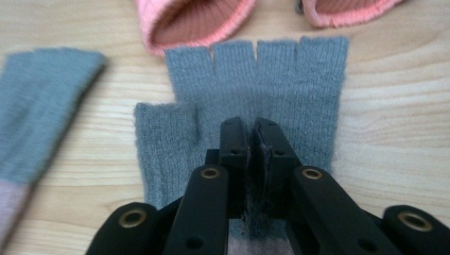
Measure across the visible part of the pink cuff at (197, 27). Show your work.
Real size ≈ 6.7 cm
Endpoints: (140, 27), (237, 27)
Apparent size = 237 − 140 = 97 px
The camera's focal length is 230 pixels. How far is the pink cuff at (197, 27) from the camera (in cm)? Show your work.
Depth = focal length × real size / apparent size = 230 × 6.7 / 97 = 15.9 cm
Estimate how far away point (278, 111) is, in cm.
12.3
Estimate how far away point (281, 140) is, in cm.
8.5
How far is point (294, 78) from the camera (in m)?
0.13
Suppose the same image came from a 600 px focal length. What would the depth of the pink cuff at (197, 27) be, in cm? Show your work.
Depth = focal length × real size / apparent size = 600 × 6.7 / 97 = 41.4 cm
